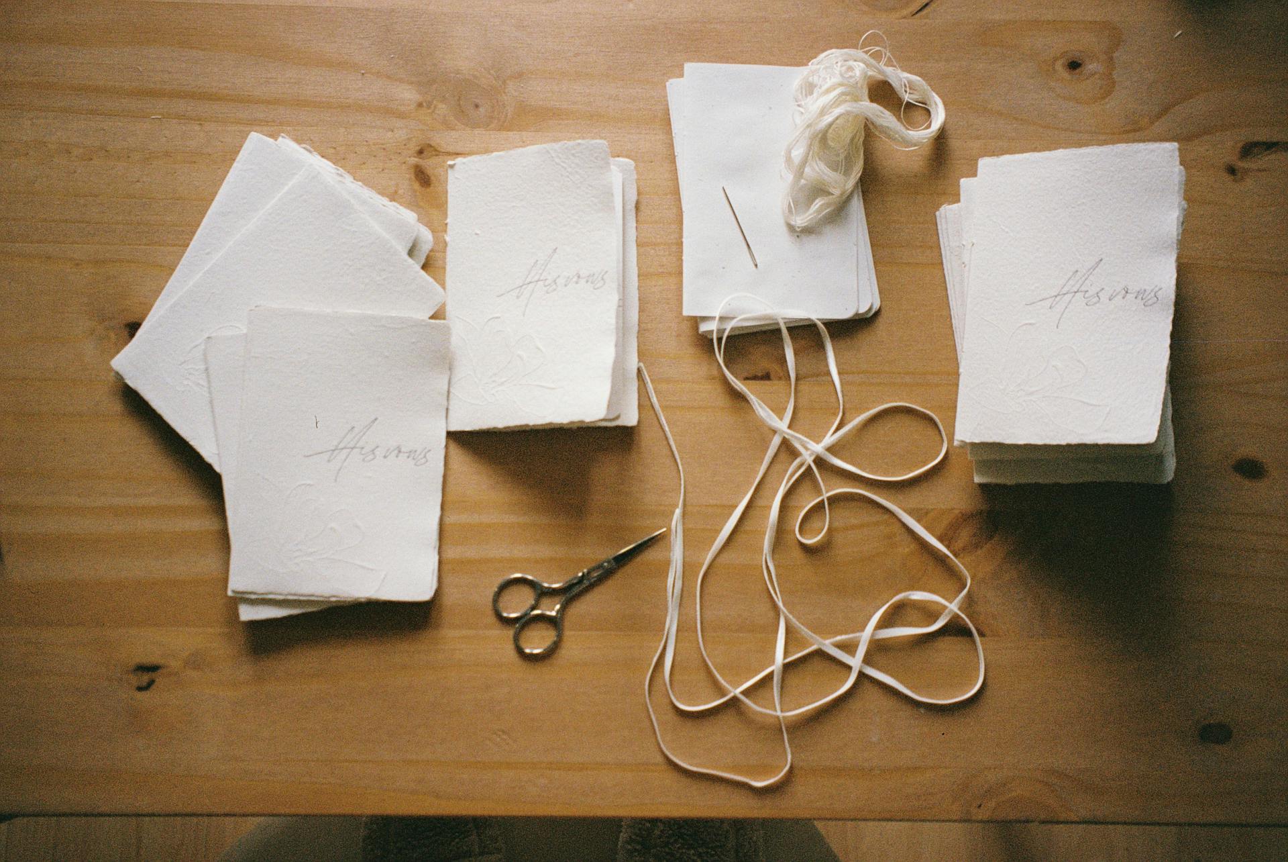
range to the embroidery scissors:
509 mm
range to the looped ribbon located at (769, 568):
515 mm
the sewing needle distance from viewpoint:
547 mm
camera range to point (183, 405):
513 mm
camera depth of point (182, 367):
516 mm
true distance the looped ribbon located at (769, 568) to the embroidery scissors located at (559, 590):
117 mm
